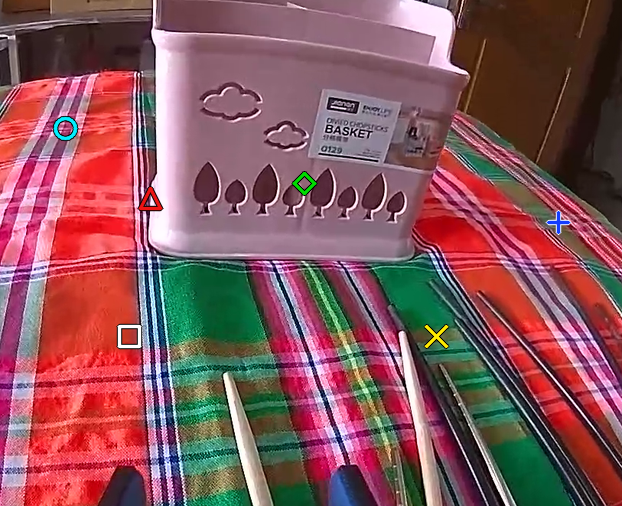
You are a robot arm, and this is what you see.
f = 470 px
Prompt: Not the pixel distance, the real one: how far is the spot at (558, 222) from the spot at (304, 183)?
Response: 0.266 m

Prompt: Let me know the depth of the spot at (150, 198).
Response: 0.262 m

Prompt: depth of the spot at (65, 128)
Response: 0.343 m

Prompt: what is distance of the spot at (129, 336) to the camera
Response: 0.173 m

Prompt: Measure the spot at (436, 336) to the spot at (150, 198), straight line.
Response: 0.174 m

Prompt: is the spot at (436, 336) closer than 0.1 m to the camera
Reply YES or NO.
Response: NO

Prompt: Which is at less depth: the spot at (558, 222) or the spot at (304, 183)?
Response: The spot at (304, 183)

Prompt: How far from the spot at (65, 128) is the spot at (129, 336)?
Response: 0.254 m

